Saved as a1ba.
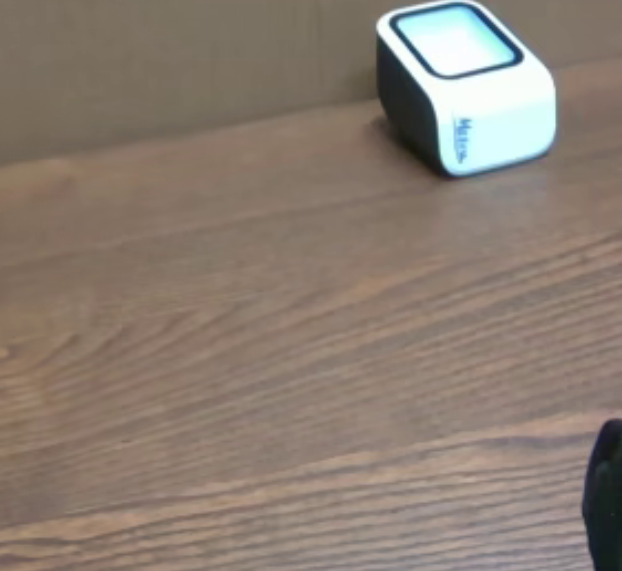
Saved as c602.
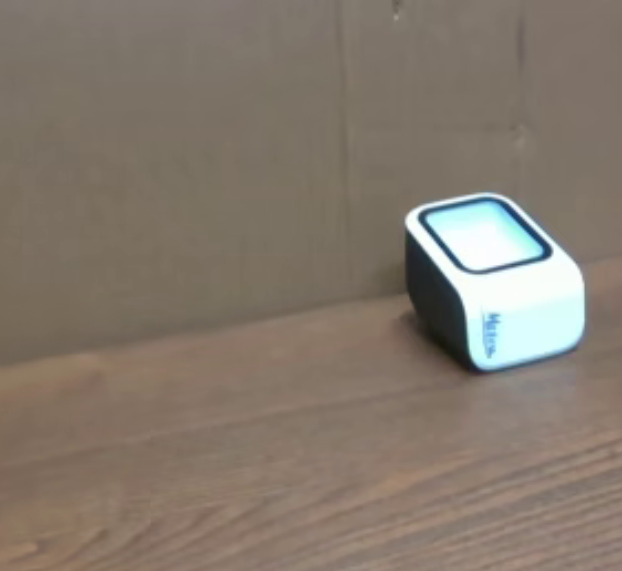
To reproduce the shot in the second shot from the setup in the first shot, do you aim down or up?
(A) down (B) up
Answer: (B)
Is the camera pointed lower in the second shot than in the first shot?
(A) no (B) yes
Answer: (A)
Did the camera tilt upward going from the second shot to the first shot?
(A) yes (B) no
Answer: (B)
